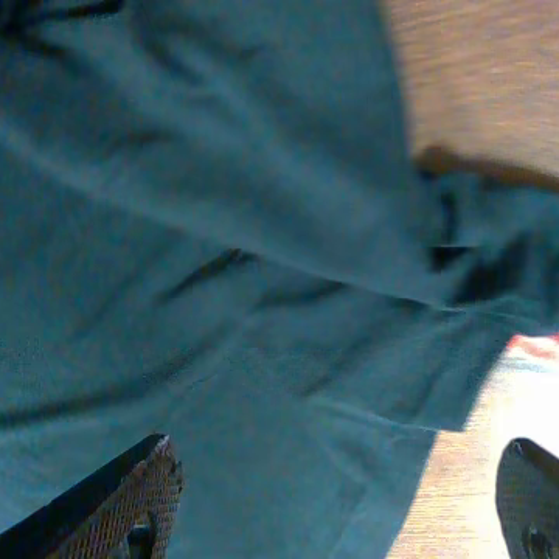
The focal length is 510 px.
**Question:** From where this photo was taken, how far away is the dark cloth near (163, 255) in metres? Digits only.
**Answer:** 0.315

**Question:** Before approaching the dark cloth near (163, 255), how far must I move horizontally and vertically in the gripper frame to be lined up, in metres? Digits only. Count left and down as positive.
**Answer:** (0.110, 0.047)

